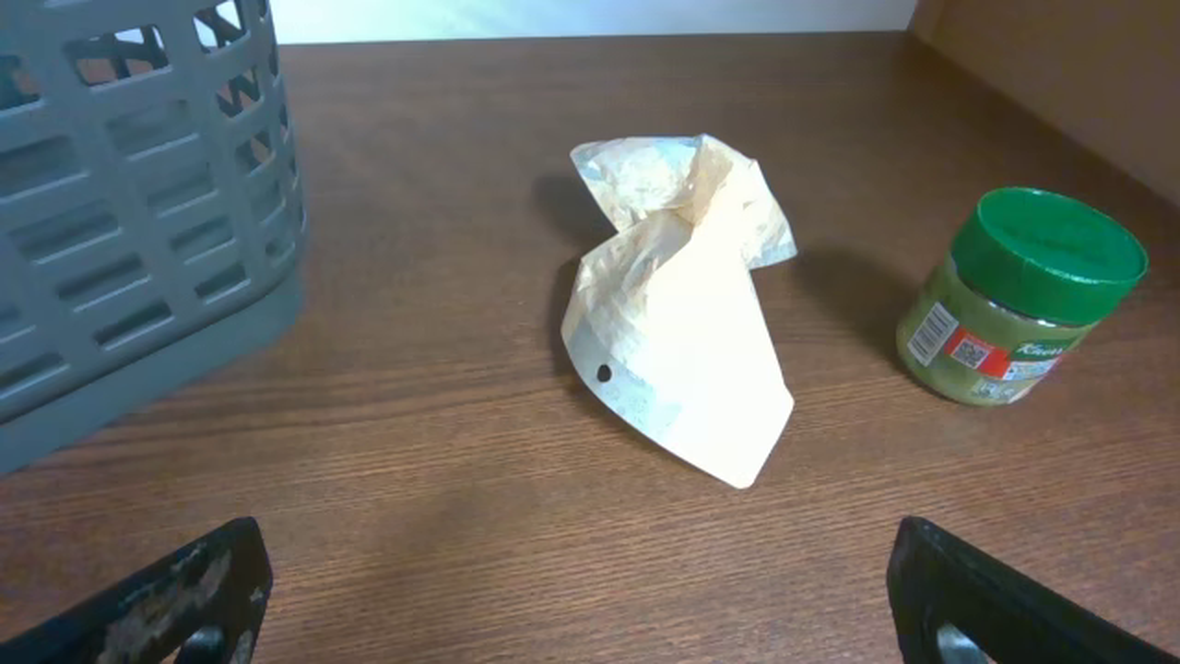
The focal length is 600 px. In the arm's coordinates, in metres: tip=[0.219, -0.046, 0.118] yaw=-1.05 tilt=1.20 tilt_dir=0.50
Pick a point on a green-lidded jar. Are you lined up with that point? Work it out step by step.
Green-lidded jar: at (1042, 266)
Spot straight below the gripper: below the picture
Offset right in the picture ≈ 0.185 m
Offset up in the picture ≈ 0.143 m
Picture right, in the arm's axes = (cos(yaw), sin(yaw)) = (cos(-1.05), sin(-1.05)) = (0.498, -0.867)
Picture up, in the arm's axes = (-sin(yaw), cos(yaw)) = (0.867, 0.498)
Move = offset right * picture right + offset up * picture up = 0.185 * (0.498, -0.867) + 0.143 * (0.867, 0.498) = (0.216, -0.089) m
Goal = tip + move = (0.219, -0.046) + (0.216, -0.089) = (0.435, -0.135) m
Length of the move = sqrt(0.216^2 + (-0.089)^2) = 0.234 m
Lined up (within 0.02 m)? 0.234 >= 0.02, so no
